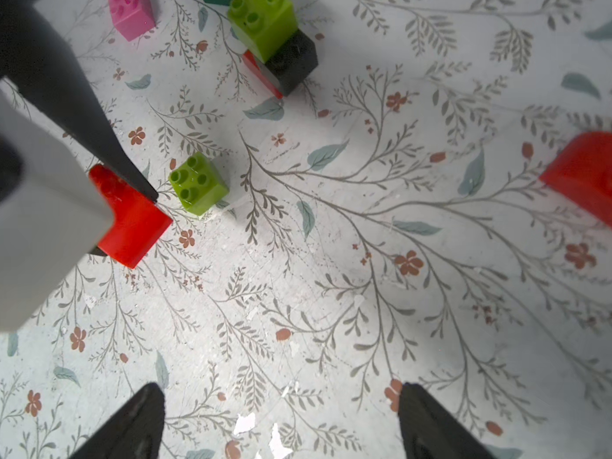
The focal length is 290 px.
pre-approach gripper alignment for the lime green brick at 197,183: Left 64 millimetres and up 24 millimetres
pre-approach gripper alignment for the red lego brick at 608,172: Right 169 millimetres and up 46 millimetres
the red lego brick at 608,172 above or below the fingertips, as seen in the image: Above
